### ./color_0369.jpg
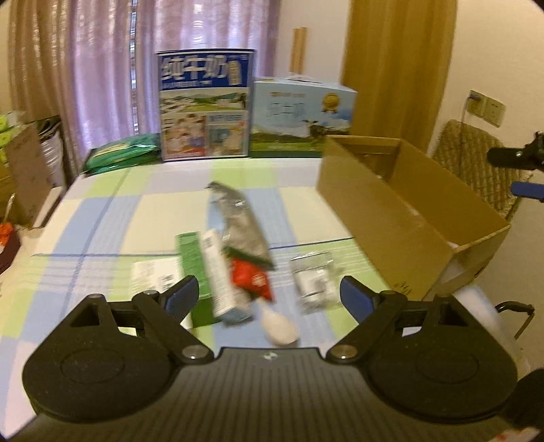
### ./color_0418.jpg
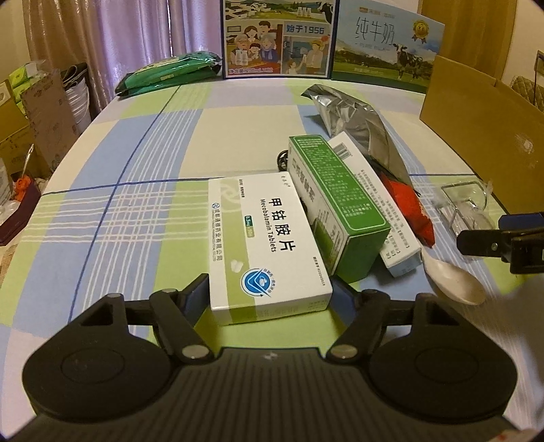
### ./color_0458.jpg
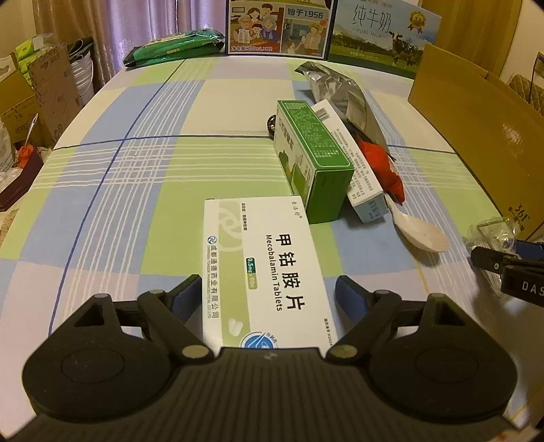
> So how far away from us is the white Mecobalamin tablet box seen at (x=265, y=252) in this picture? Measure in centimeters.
Around 15.4 cm
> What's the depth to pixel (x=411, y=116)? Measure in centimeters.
Around 35.9 cm
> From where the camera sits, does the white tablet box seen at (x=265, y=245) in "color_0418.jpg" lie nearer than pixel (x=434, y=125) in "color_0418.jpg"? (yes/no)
Yes
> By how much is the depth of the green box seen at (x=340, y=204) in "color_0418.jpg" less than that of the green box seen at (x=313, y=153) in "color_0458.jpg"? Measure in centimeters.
2.6 cm
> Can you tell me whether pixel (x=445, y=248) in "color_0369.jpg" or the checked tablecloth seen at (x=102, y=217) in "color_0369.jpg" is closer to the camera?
Pixel (x=445, y=248) in "color_0369.jpg"
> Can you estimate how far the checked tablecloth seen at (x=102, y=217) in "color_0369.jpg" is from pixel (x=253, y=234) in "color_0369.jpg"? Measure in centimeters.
Around 30.7 cm
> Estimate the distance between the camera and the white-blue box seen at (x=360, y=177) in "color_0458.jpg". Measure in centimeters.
Around 18.5 cm
